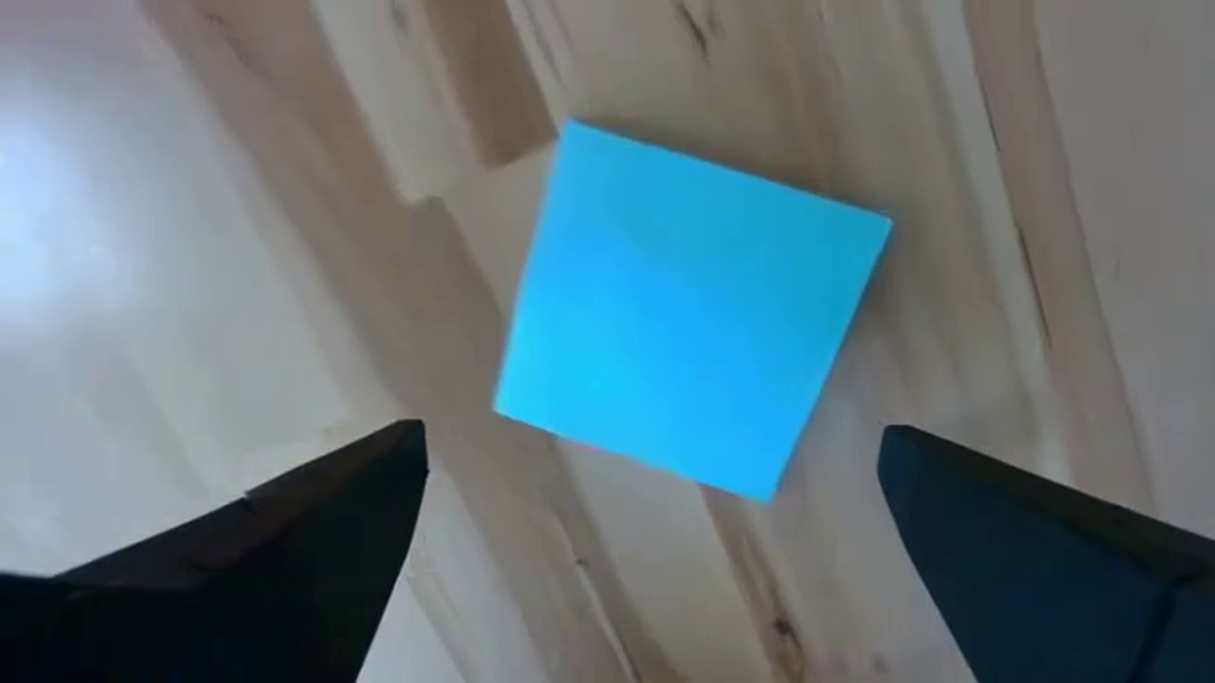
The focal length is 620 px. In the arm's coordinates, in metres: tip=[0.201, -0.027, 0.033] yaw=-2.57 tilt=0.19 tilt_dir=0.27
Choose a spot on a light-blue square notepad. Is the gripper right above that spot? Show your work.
Light-blue square notepad: at (697, 272)
Where the gripper would land: (687, 373)
Error right in the picture ≈ 0.002 m
Error up in the picture ≈ 0.025 m
Picture right, in the arm's axes = (cos(yaw), sin(yaw)) = (cos(-2.57), sin(-2.57)) = (-0.841, -0.541)
Picture up, in the arm's axes = (-sin(yaw), cos(yaw)) = (0.541, -0.841)
Move = error right · picture right + error up · picture up = 0.002 · (-0.841, -0.541) + 0.025 · (0.541, -0.841) = (0.012, -0.022) m
Target = tip + move = (0.201, -0.027) + (0.012, -0.022) = (0.213, -0.049) m
Distance to move = √(0.012² + (-0.022)²) = 0.025 m
Lined up (within 0.02 m)? 0.025 ≥ 0.02, so no
